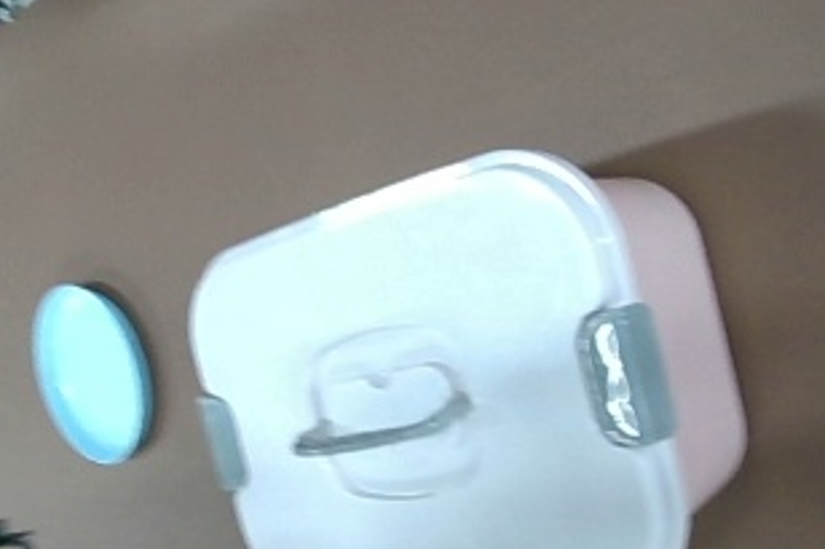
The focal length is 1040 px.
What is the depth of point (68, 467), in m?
1.15
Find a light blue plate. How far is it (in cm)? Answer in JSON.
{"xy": [92, 365], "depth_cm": 105.2}
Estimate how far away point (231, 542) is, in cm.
98.3
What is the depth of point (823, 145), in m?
0.55
